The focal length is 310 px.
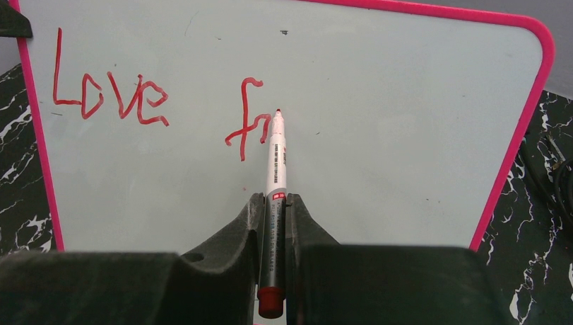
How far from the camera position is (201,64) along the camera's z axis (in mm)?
206

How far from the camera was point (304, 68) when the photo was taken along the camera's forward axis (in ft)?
0.650

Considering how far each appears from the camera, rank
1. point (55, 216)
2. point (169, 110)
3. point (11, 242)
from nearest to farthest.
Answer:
point (169, 110)
point (55, 216)
point (11, 242)

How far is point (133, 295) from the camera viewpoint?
0.031 meters

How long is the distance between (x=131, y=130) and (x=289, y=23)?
139mm

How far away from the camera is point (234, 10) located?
0.192 meters

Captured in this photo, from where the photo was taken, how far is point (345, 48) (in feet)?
0.626

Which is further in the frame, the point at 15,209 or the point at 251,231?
the point at 15,209

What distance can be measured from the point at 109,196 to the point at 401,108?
23.5 cm

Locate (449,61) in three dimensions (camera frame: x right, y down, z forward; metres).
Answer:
(0.100, -0.062, 0.185)

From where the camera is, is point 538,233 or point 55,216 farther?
point 538,233

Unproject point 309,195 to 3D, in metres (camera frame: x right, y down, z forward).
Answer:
(0.017, 0.024, 0.228)

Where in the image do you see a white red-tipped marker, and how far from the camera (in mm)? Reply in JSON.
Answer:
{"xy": [275, 154], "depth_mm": 165}

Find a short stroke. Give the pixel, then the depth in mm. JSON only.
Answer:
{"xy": [245, 126], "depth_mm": 216}

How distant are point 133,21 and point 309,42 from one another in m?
0.117

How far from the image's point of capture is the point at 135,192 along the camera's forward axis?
0.248 meters

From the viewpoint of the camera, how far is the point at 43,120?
0.237 meters

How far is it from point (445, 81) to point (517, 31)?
0.152 feet

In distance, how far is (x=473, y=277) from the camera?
1.26 inches
